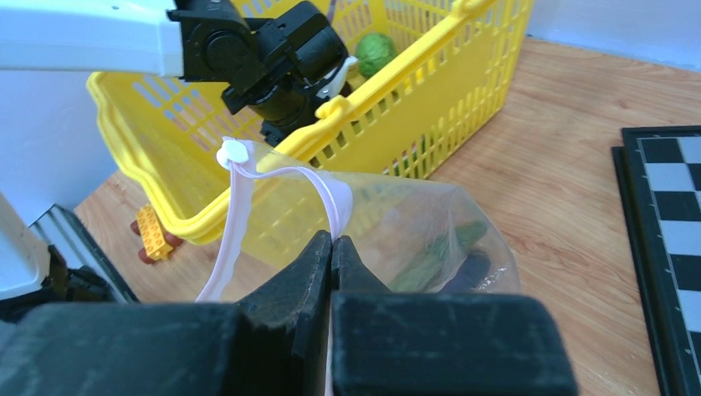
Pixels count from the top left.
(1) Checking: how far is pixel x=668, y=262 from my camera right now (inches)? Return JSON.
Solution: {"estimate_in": 13.4}
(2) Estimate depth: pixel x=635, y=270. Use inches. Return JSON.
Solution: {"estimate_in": 14.8}
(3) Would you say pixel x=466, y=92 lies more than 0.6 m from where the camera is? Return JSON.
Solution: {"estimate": false}
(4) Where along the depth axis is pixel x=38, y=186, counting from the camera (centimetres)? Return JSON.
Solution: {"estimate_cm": 67.2}
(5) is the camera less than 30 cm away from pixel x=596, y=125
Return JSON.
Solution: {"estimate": false}
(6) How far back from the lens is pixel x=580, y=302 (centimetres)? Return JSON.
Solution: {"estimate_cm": 37.5}
